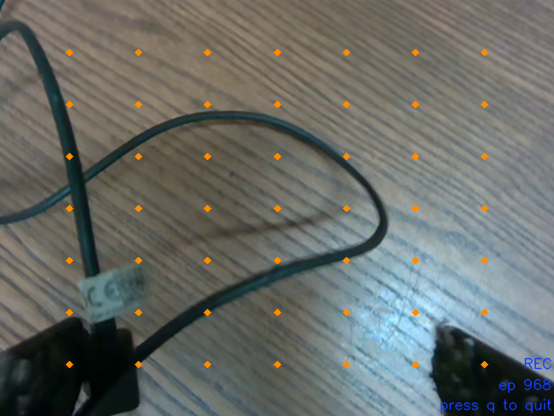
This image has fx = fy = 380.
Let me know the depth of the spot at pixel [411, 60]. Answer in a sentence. The depth is 192 millimeters.
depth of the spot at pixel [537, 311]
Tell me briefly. Roughly 174 millimeters.
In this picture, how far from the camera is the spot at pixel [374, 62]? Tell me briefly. 191 millimeters.
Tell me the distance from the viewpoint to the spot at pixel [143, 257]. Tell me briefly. About 173 millimeters.
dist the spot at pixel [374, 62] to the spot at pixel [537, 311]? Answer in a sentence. That's roughly 141 millimeters.
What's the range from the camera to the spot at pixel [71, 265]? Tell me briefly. Estimated at 171 millimeters.
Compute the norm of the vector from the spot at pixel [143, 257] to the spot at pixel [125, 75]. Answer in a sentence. I get 92 millimeters.
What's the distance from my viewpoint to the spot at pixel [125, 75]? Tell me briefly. 186 millimeters from the camera.
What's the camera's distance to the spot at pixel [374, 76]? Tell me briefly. Roughly 190 millimeters from the viewpoint.
